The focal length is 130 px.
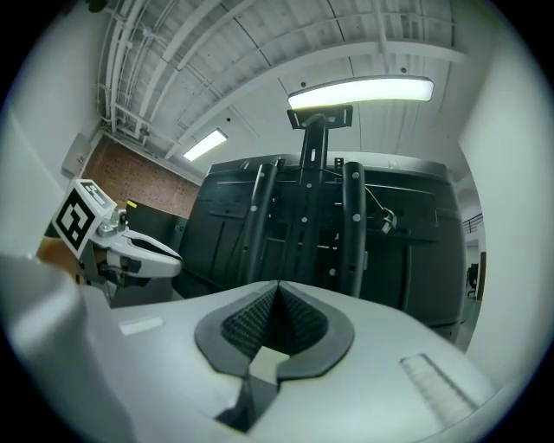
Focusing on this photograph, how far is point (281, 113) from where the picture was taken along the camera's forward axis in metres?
1.416

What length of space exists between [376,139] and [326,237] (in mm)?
2038

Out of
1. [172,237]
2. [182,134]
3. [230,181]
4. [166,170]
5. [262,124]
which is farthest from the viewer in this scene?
[166,170]

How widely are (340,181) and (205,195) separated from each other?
23.04 inches

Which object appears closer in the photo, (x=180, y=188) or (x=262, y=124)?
(x=262, y=124)

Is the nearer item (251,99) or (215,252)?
(215,252)

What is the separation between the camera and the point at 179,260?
17.1cm

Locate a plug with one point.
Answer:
[384,226]

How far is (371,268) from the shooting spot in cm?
27.5

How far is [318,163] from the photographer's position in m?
0.322

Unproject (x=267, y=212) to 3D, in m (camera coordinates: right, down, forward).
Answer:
(-0.026, -0.013, 0.304)

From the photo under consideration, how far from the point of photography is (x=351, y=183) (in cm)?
24.1

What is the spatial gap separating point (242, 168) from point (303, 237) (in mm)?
456

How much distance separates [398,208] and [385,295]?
0.214m

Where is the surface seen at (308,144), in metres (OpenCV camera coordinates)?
(0.088, -0.222, 0.353)

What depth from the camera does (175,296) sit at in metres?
0.522

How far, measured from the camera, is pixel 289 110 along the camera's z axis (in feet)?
1.432

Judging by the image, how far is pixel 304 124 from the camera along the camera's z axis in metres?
0.378
